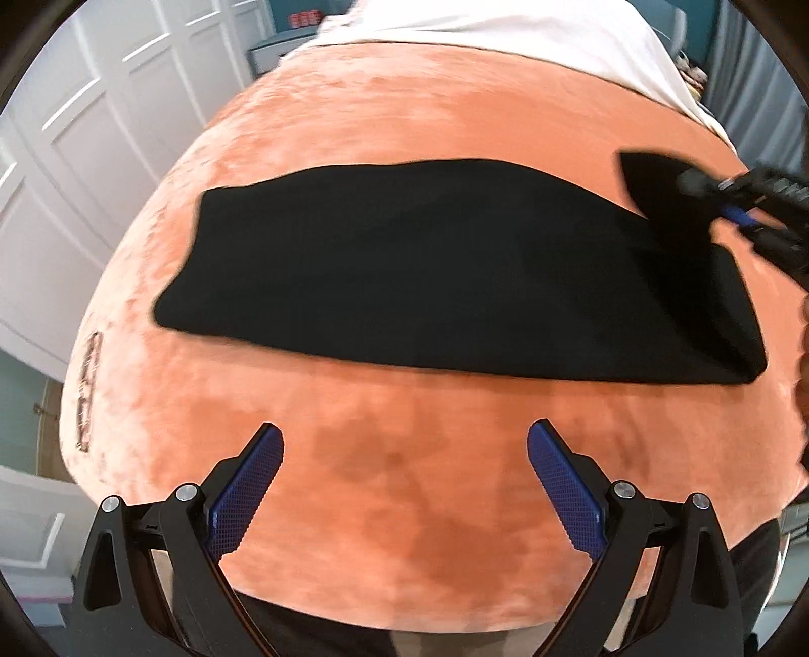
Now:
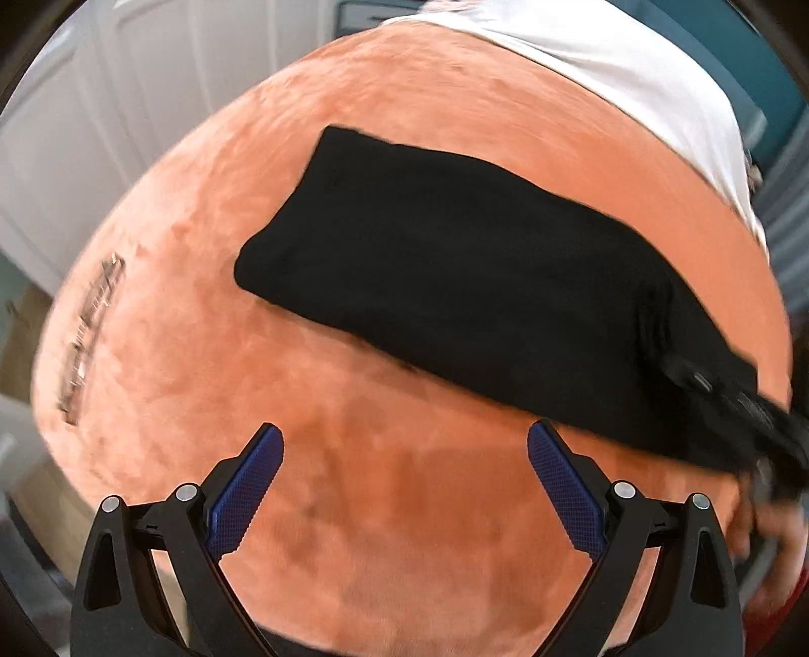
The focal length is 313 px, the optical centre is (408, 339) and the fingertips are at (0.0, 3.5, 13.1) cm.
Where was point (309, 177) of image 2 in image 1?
[193, 236]
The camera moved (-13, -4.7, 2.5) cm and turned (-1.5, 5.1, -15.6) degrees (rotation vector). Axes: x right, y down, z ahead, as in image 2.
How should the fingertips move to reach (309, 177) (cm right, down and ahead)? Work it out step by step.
In image 1: (193, 236)
Lens distortion: too large to triangulate
Depth by eye ≈ 20.7 cm
Right of the camera ≈ -7.5 cm
Down from the camera ≈ -12.4 cm
Offset = (right, down, depth) − fingertips = (-7.5, -12.4, 20.7) − (0.0, 3.5, 13.1) = (-7.5, -15.9, 7.6) cm
Between the fingers? no
